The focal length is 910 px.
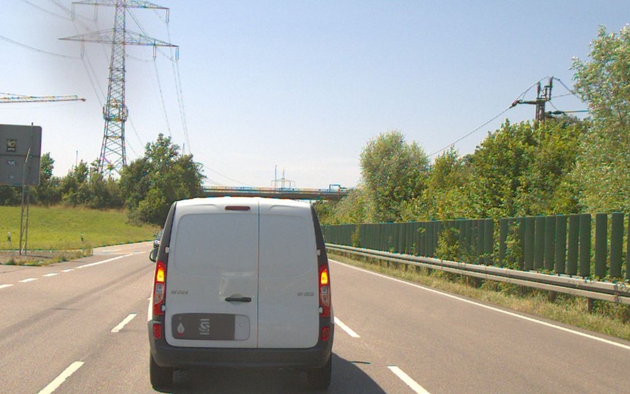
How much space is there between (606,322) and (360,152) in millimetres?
42154

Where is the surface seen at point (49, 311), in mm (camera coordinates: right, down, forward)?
(-4730, 1950, 15887)

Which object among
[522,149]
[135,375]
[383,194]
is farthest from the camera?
[383,194]

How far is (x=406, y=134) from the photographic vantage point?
57028 millimetres

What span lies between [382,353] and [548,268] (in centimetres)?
956

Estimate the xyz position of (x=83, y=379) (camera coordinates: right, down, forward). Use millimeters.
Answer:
(-2300, 1728, 8888)

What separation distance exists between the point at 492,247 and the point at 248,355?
17.6 meters

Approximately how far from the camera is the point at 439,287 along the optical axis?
26.1 meters

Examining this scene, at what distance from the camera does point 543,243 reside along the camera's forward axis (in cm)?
2101

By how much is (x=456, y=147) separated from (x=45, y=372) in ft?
129

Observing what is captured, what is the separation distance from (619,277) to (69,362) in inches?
393

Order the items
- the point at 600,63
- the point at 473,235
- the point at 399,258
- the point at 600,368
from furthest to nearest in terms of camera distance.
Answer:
the point at 399,258, the point at 473,235, the point at 600,63, the point at 600,368

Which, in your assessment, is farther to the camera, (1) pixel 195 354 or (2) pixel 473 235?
(2) pixel 473 235

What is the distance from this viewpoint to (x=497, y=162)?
32335mm

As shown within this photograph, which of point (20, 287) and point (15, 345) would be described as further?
point (20, 287)

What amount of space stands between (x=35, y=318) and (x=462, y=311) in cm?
830

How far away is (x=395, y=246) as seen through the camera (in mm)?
38240

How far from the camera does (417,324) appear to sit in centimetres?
1529

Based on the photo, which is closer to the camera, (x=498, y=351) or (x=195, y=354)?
(x=195, y=354)

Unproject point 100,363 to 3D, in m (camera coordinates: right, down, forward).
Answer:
(-2.42, 1.78, 10.08)

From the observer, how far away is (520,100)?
160 ft

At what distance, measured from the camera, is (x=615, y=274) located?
16938 mm

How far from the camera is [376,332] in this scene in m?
13.7
